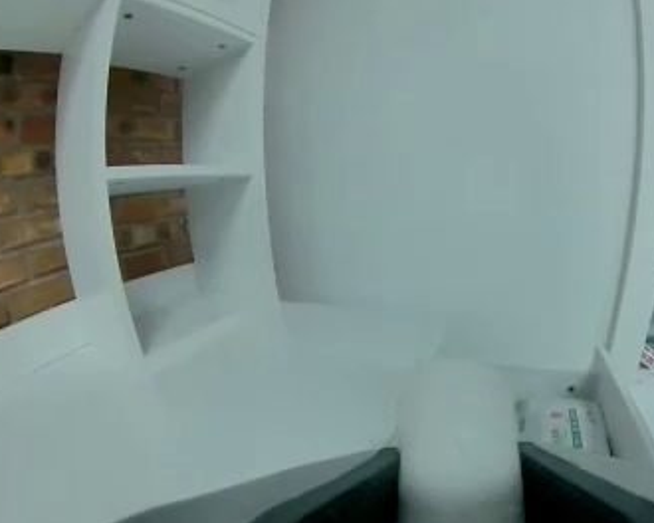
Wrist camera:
In this picture, how far from the camera is pixel (x=246, y=68)? I need it in cm.
54.6 centimeters

Determine the distance from pixel (x=292, y=171) to the packet at (x=565, y=430). I need it in cm.
90.4 centimeters

Could you estimate how far pixel (x=464, y=107) is from the camera? I need it in cm.
63.2 centimeters

Given the packet at (x=565, y=430) and pixel (x=643, y=248), return the one farther from the camera.
pixel (x=643, y=248)

Estimate depth: pixel (x=234, y=331). I need it in cm.
50.1 centimeters

For my depth test, please say which of pixel (x=292, y=171) and pixel (x=536, y=195) is the farther object.
pixel (x=292, y=171)

distance camera pixel (x=603, y=212)
I need it in cm.
48.7 centimeters

Calculate the distance from pixel (x=464, y=107) to pixel (x=234, y=331). I need it in cm.
67.3 centimeters

